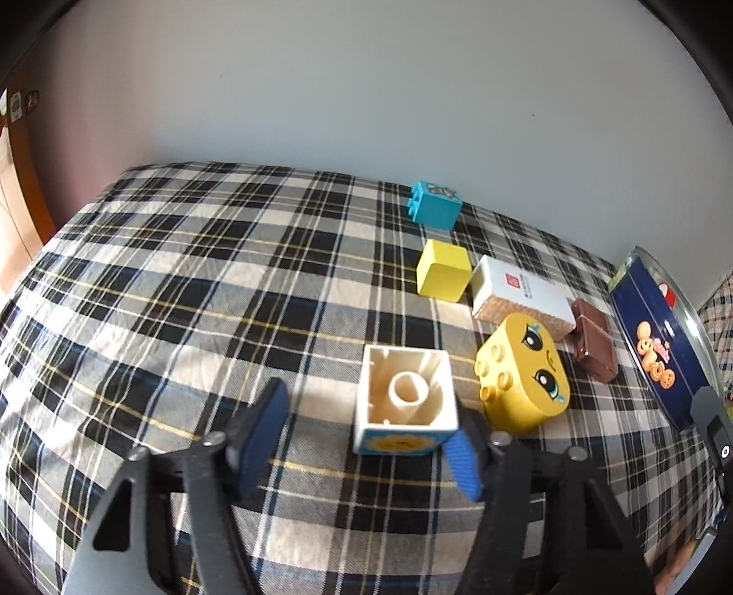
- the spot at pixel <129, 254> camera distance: 15.8 cm.
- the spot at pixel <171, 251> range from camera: 16.7 cm.
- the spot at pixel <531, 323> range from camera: 13.4 cm.
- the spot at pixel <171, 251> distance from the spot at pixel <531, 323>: 23.9 cm.
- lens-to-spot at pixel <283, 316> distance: 14.9 cm.
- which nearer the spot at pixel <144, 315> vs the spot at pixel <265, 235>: The spot at pixel <144, 315>.
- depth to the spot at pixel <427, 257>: 16.7 cm.
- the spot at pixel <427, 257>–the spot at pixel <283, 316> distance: 9.2 cm.
